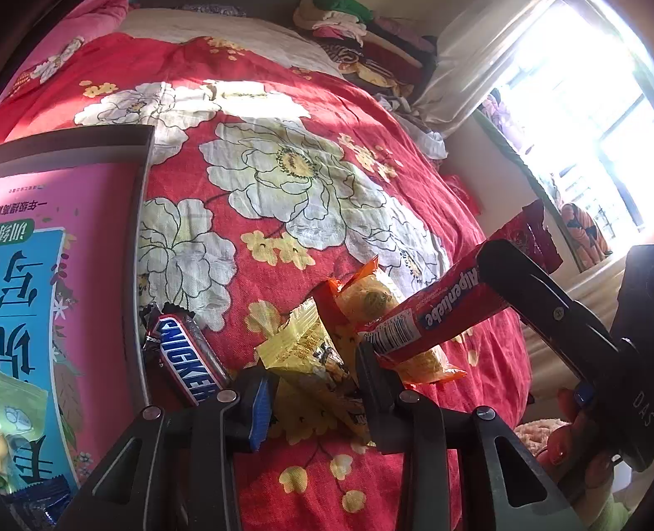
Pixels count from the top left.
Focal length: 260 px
Looking at the spot at 504,115 and the spot at 382,146, the camera sits closer to the spot at 382,146.
The depth gap between the spot at 521,297 and the farther yellow wrapped snack seen at 303,354 is 31 mm.
Between the grey tray seen at 132,254 and the spot at 158,125, the more distant from the lens is the spot at 158,125.
